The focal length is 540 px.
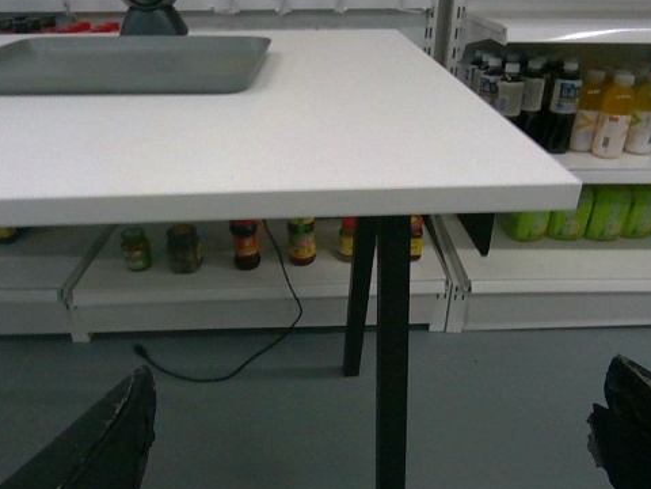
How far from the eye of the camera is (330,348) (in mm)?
1329

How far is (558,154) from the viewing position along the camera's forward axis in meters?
1.288

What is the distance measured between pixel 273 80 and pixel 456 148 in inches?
11.16

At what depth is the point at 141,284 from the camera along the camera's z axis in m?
1.287

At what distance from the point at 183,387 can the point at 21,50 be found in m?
0.760

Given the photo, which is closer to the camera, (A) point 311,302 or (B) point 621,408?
(B) point 621,408

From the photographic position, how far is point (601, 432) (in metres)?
0.096

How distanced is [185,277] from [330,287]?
35.0 centimetres

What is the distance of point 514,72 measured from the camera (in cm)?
119.7

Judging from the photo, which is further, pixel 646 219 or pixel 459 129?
pixel 646 219

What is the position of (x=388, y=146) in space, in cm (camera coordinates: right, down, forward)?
(5.1, -8.0, 44.5)

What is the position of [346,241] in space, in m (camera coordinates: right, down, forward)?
(0.052, -0.008, 1.328)

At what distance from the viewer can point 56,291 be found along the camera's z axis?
1260 millimetres

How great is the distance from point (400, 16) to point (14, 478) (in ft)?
4.747

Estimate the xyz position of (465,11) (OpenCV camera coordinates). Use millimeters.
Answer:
(350, -580, 1363)

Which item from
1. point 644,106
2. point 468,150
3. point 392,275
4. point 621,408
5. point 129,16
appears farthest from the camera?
point 644,106

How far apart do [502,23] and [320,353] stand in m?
0.826

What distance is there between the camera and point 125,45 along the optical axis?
0.765m

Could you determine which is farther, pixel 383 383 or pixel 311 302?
pixel 311 302

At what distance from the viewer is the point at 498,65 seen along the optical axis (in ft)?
4.136

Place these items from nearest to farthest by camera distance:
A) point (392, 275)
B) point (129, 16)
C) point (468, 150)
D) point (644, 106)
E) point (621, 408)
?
point (621, 408), point (468, 150), point (392, 275), point (129, 16), point (644, 106)

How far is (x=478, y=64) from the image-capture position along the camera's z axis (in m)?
1.373

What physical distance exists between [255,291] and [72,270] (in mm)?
461
